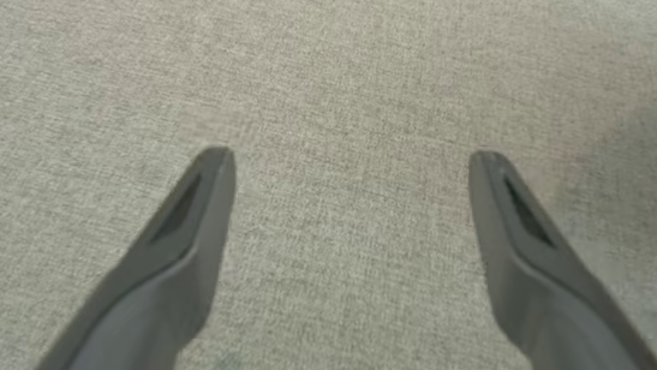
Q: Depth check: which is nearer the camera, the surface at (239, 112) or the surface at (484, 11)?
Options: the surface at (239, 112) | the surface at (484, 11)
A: the surface at (239, 112)
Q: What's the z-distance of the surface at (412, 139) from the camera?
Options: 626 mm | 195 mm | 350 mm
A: 195 mm
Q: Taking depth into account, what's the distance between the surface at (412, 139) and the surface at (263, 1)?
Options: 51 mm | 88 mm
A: 88 mm
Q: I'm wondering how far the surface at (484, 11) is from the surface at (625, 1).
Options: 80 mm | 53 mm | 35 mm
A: 80 mm
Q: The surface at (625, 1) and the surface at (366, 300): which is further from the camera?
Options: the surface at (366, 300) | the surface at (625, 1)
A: the surface at (625, 1)
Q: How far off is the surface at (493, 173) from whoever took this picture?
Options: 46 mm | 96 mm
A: 96 mm
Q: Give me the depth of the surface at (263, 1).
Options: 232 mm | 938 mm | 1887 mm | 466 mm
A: 232 mm
